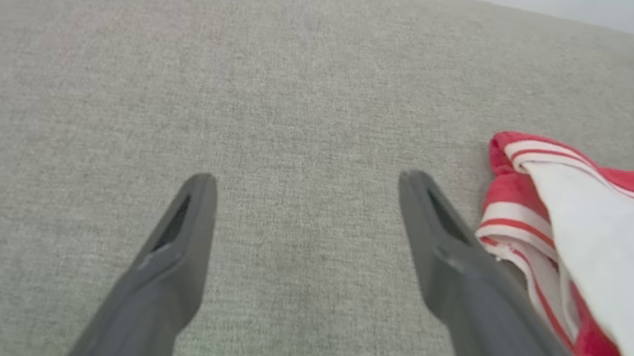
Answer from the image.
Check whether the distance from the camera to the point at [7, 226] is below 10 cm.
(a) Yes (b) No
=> b
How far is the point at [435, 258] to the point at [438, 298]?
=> 0.8 cm
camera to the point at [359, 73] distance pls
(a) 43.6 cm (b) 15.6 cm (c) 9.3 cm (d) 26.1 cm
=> d
